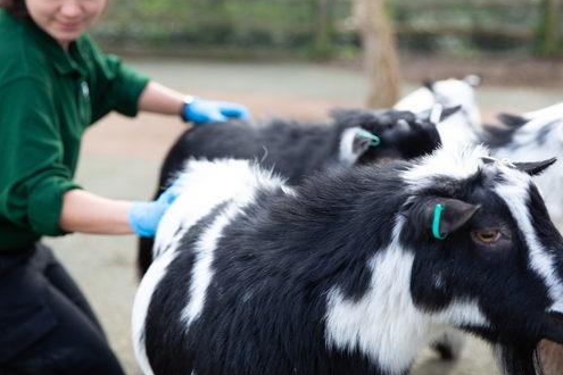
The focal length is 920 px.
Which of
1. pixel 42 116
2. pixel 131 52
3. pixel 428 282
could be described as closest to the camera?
pixel 428 282

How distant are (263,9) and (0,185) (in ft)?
43.9

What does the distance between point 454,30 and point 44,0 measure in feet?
45.1

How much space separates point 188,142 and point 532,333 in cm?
233

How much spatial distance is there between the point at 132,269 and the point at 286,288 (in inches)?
122

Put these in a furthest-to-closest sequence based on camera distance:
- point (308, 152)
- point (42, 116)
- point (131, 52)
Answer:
point (131, 52) → point (308, 152) → point (42, 116)

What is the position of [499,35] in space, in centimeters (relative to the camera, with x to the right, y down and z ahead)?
(388, -270, 1630)

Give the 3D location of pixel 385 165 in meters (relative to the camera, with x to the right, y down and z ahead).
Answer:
(0.30, -0.06, 2.67)

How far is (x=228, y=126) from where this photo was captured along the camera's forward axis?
429cm

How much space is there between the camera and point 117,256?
227 inches

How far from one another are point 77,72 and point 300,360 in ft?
5.94

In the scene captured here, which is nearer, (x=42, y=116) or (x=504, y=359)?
(x=504, y=359)

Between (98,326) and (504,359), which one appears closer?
(504,359)

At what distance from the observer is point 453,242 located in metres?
2.36

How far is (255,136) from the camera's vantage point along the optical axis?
4215mm

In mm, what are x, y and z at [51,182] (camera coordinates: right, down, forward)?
(-809, -18, 3246)

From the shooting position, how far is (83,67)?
394cm

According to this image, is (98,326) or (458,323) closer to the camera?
(458,323)

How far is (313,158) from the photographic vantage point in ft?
13.3

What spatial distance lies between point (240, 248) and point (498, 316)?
0.79m

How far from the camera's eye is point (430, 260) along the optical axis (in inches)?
93.9

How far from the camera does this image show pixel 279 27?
638 inches

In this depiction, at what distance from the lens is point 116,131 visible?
32.0 feet
